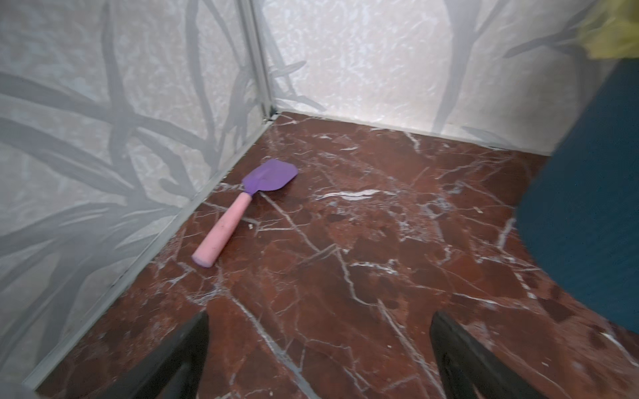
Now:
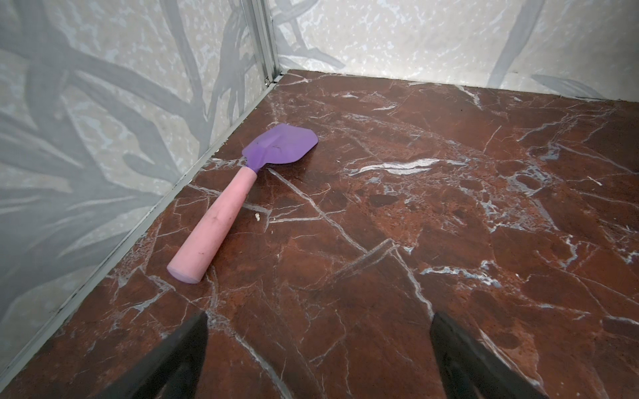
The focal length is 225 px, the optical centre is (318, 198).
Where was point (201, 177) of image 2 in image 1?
[213, 196]
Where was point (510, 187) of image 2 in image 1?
[421, 212]
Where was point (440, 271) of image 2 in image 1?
[363, 265]
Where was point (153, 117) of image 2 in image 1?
[180, 152]
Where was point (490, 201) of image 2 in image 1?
[405, 221]
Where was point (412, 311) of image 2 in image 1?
[341, 287]
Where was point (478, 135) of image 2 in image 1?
[410, 173]
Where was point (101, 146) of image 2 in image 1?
[145, 174]
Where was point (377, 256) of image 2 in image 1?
[325, 254]
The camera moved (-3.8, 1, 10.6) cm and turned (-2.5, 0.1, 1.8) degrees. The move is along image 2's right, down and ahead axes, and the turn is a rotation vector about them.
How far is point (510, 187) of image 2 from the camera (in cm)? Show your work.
In image 1: (421, 212)
Lens distortion: small
Without the rotation = (421, 212) rotated by (2.5, -0.1, -1.8) degrees = (421, 199)
Disparity in x = 421 - 510 = -89 px
Pixels from centre = 421 - 318 = 103 px
Depth = (focal length * move right - pixels from centre * move ahead) / disparity = (225 * (-3.8) - 103 * 10.6) / (-89) = (-855 - 1091.8) / (-89) = -1946.8 / (-89) = 21.9 cm
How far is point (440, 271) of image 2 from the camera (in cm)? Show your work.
In image 1: (363, 265)
Lens distortion: small
Without the rotation = (363, 265) rotated by (2.5, -0.1, -1.8) degrees = (364, 253)
Disparity in x = 364 - 440 = -76 px
Pixels from centre = 364 - 318 = 46 px
Depth = (focal length * move right - pixels from centre * move ahead) / disparity = (225 * (-3.8) - 46 * 10.6) / (-76) = (-855 - 487.6) / (-76) = -1342.6 / (-76) = 17.7 cm
